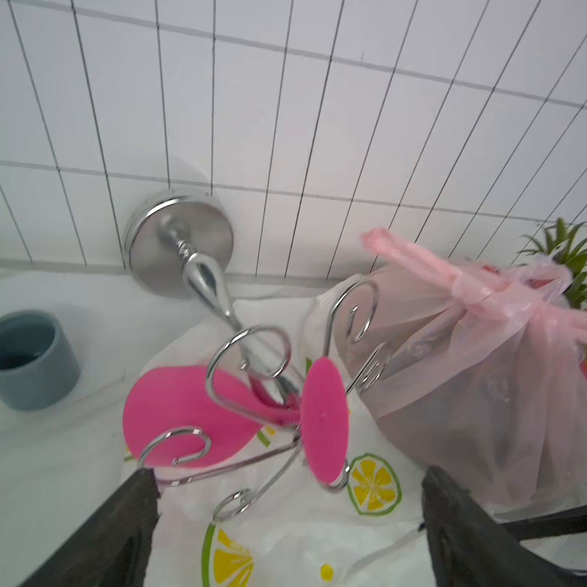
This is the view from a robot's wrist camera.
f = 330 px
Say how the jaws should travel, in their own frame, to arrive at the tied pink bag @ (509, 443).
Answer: 20.9 cm to the right, 15.5 cm down, 14.3 cm forward.
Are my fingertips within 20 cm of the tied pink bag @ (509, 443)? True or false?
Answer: False.
